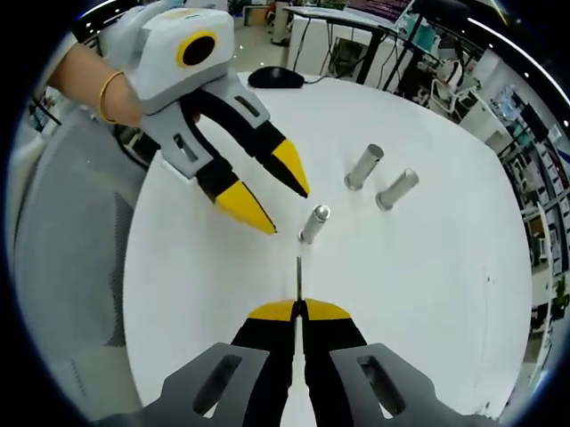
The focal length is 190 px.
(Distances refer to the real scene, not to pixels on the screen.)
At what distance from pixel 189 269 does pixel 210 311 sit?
4.8cm

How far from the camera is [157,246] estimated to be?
170 millimetres

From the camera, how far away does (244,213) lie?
12.1 cm

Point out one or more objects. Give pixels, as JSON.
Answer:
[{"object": "cotter pin", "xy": [298, 276]}]

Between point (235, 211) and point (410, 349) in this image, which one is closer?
point (235, 211)

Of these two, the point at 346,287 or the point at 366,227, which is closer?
the point at 346,287

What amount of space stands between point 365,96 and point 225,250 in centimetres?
41.4

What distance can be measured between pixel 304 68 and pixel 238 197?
2.031m

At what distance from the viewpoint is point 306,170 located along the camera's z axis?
0.760ft

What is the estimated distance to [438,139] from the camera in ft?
1.087

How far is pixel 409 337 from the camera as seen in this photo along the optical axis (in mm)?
162

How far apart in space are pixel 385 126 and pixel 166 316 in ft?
1.444

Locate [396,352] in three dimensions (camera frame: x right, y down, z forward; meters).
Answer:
(0.120, 0.159, 0.154)

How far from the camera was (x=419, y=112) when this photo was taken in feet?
1.203

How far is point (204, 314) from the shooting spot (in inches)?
6.00

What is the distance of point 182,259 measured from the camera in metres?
0.170

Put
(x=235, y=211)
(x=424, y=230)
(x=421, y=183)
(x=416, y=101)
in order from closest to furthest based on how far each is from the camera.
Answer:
1. (x=235, y=211)
2. (x=424, y=230)
3. (x=421, y=183)
4. (x=416, y=101)

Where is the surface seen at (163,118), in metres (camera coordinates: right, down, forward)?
(-0.091, -0.068, 0.094)
